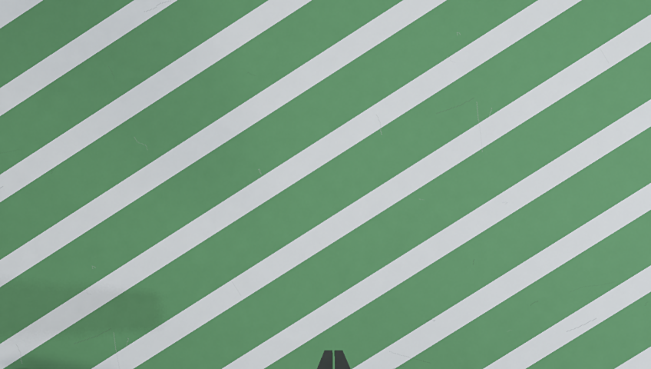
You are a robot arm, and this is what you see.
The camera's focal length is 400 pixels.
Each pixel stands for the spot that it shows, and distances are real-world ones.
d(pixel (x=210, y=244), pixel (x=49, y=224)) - 3.2in
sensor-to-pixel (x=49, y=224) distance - 7.8in
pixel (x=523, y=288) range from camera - 7.8in
